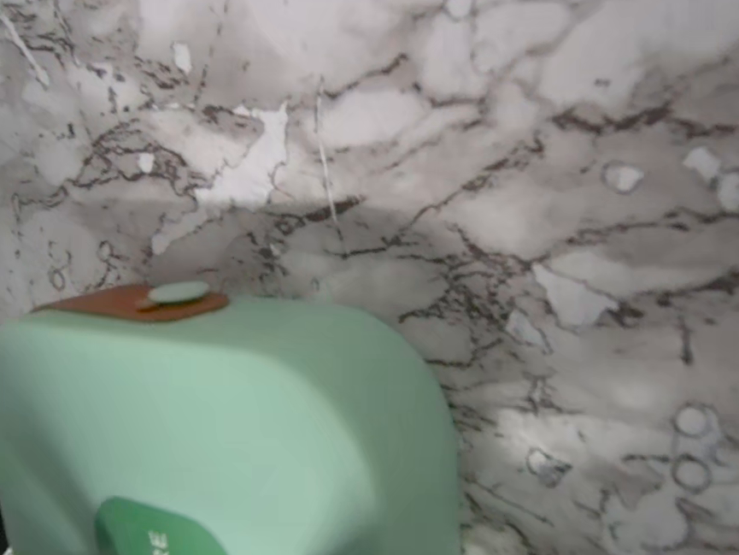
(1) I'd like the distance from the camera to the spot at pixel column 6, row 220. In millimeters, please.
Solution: 161
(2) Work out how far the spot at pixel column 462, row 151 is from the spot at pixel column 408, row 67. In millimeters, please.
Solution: 16
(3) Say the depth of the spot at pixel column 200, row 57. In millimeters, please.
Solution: 118
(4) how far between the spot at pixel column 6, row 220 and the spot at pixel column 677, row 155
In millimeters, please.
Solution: 163
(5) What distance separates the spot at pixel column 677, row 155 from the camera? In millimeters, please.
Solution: 79
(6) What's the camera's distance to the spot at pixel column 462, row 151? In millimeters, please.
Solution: 94
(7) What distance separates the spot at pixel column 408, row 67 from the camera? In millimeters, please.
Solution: 96
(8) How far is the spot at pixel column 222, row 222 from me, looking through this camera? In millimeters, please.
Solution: 123
